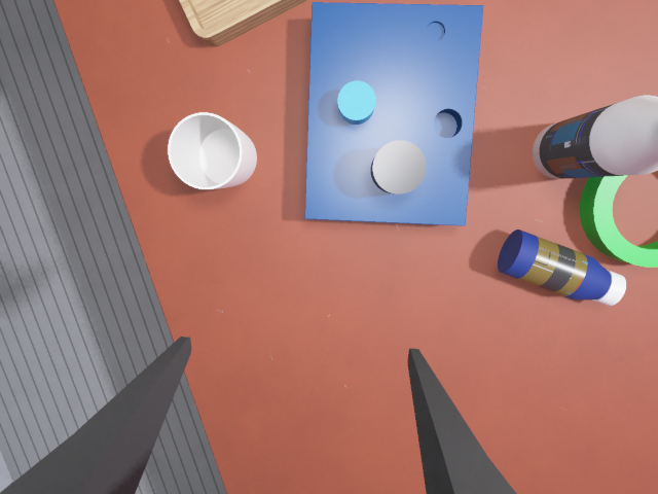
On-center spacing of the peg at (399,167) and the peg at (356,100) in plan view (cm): 6
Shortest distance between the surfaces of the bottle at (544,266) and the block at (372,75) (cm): 5
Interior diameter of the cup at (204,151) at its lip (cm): 6
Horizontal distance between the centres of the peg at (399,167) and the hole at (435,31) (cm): 12
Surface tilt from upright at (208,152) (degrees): 90
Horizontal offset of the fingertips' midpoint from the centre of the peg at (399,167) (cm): 9
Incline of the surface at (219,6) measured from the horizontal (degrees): 0
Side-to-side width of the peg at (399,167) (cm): 4
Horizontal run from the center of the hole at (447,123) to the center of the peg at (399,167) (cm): 6
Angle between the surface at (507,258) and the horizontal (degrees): 90
